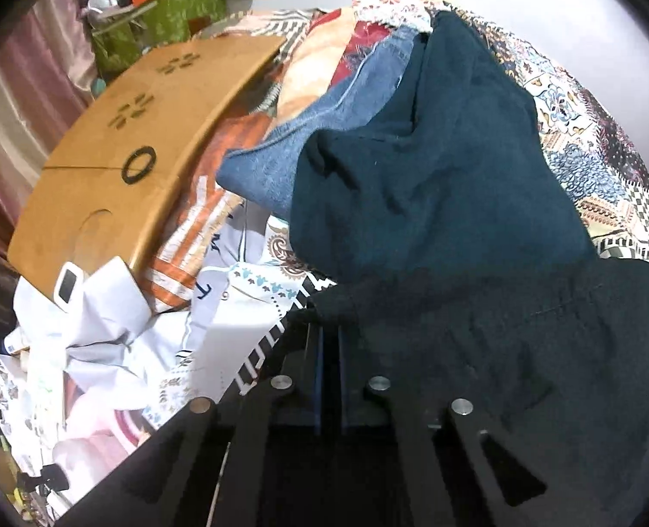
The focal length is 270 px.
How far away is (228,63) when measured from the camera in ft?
0.94

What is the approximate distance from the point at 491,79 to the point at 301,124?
21.7 cm

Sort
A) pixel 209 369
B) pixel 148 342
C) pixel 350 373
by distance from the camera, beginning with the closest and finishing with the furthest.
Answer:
pixel 350 373 → pixel 209 369 → pixel 148 342

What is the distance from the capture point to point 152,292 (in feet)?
0.69

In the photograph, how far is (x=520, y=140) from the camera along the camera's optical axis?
18.6cm

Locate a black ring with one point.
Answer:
(138, 163)

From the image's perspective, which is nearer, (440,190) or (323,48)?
(440,190)

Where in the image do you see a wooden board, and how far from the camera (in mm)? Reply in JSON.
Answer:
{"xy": [116, 168], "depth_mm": 208}

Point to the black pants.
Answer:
(525, 367)

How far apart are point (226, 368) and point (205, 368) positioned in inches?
0.59

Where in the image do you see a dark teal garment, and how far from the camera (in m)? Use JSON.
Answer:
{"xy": [439, 168], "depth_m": 0.149}

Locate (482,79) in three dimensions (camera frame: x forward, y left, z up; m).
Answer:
(0.182, -0.157, 0.187)

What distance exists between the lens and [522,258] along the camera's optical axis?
0.467 feet

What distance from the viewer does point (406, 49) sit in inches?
7.30

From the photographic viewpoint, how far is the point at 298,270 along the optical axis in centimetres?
15.2

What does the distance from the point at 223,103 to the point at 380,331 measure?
0.29 m

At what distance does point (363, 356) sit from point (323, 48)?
364mm

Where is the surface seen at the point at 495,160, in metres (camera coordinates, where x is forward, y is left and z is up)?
(0.165, -0.134, 0.082)

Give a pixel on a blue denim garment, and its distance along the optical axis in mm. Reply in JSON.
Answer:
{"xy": [268, 170], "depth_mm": 151}

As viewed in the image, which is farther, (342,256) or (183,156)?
(183,156)

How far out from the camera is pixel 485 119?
6.79 inches

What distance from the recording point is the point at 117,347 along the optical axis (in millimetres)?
163
